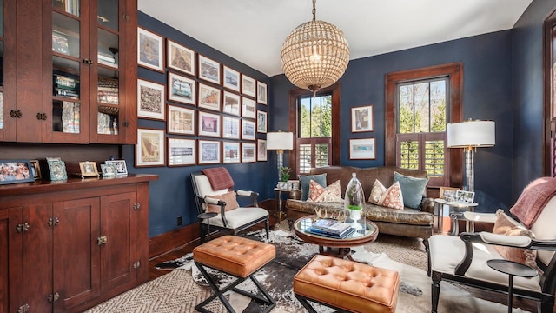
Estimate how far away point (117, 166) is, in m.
2.471
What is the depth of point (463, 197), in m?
3.242
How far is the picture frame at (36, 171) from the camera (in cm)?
205.3
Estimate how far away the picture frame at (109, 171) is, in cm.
232.6
